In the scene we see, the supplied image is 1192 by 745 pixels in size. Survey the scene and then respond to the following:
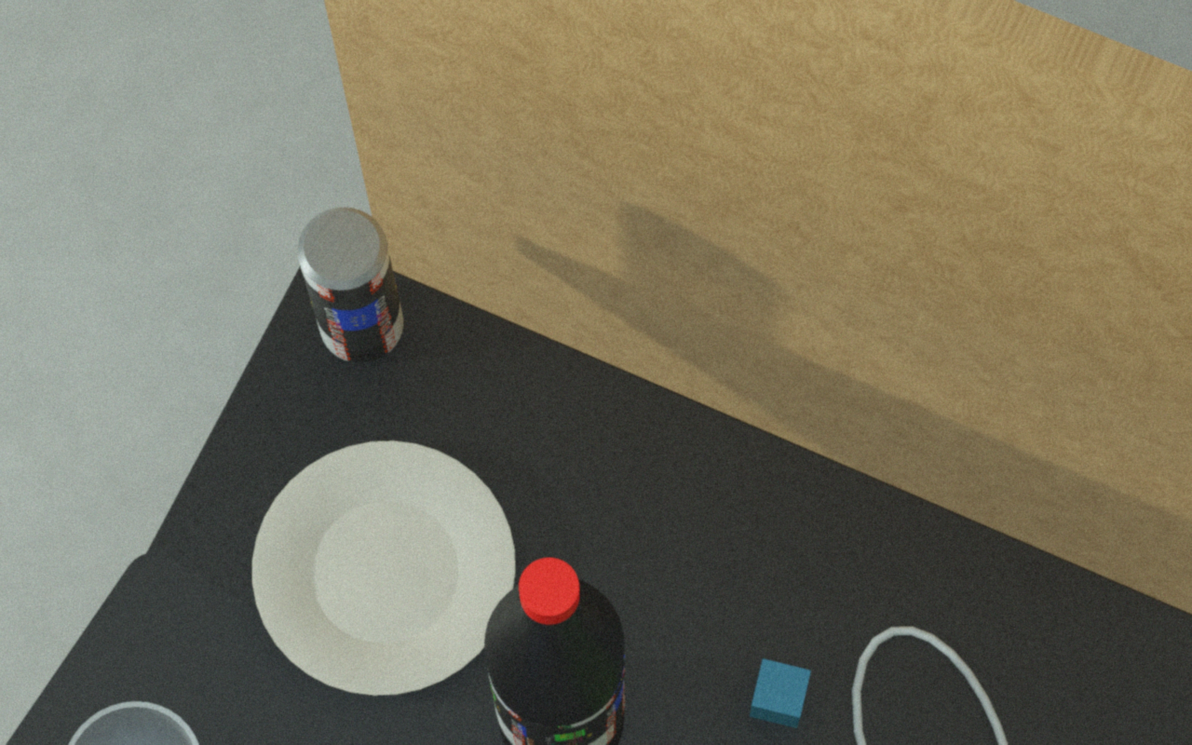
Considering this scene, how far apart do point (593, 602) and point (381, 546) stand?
26.4cm

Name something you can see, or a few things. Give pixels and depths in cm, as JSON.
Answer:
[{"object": "bottle", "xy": [556, 660], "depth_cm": 141.7}, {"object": "can", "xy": [351, 284], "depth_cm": 159.3}]

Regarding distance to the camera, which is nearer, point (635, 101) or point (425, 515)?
point (635, 101)

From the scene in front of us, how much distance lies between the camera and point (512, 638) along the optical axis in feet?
4.68

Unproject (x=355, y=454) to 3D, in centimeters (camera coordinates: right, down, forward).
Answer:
(-14.9, 5.1, 167.9)

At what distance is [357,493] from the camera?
167.9 centimetres

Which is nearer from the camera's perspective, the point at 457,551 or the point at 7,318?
the point at 457,551

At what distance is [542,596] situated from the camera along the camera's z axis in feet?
4.44

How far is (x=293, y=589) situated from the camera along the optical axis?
5.434ft

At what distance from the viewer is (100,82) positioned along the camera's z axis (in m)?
2.56

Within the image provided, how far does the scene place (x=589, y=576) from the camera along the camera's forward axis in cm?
166.8

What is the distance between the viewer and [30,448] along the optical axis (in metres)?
2.44

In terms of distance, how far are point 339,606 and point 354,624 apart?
15 millimetres

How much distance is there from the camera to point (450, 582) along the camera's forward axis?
1663 mm

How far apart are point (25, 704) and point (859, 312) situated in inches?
39.74

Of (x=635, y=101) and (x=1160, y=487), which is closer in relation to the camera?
(x=635, y=101)

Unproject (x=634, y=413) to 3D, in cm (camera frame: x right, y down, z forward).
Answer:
(2.4, 2.5, 170.3)

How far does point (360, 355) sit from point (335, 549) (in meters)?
0.12
